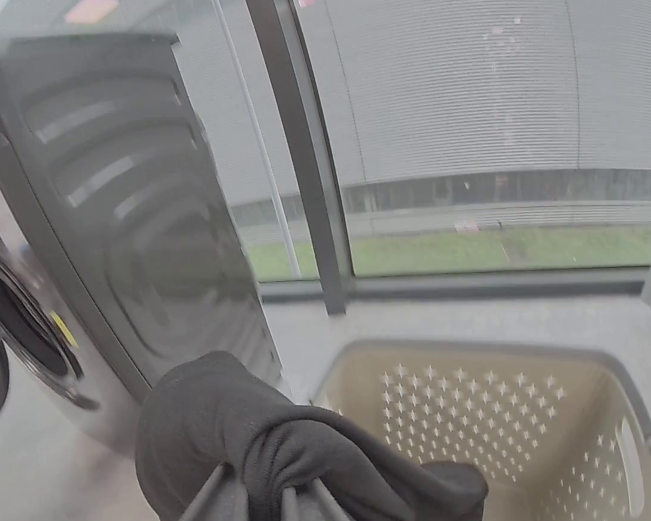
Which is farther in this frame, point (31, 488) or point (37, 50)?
point (31, 488)

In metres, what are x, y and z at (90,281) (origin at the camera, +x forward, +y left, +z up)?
(0.299, 0.275, -0.020)

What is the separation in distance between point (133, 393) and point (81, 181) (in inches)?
11.40

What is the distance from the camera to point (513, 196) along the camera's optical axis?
0.853 meters

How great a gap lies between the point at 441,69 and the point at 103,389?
1.003m

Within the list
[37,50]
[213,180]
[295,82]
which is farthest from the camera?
[295,82]

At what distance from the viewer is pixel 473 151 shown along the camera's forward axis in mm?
818

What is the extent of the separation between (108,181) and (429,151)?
78.6cm

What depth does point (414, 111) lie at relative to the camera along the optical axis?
80.0 centimetres

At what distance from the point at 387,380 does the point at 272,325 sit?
2.156 feet

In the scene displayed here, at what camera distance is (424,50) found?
28.10 inches

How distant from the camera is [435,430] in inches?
18.32

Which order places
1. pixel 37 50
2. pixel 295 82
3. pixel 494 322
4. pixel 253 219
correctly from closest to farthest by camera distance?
pixel 37 50, pixel 295 82, pixel 494 322, pixel 253 219

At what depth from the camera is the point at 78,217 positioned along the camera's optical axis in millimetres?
289

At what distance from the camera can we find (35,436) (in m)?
0.642

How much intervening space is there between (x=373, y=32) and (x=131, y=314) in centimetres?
83.9

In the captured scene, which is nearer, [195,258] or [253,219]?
[195,258]

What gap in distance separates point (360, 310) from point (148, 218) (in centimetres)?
75.9

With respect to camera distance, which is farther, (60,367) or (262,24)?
(262,24)

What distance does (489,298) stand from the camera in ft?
3.139

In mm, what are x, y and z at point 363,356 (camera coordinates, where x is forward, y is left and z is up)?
(406, -53, -126)

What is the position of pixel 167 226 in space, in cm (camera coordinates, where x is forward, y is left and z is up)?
(43.6, 24.0, 5.7)

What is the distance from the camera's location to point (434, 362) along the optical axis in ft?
1.322
